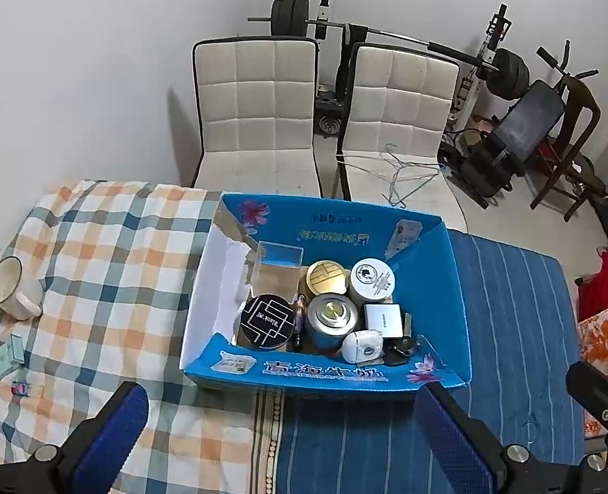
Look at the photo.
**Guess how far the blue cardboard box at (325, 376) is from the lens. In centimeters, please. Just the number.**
35.2

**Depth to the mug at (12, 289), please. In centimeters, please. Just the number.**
39.1

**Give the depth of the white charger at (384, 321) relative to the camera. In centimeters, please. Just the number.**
44.0

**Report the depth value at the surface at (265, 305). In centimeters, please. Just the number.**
44.1

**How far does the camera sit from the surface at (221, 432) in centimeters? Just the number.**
36.4

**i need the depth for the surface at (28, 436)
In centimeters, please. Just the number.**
30.2

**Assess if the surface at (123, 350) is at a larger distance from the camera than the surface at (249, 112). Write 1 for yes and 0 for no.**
0

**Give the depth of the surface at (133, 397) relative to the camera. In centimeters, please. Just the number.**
9.1

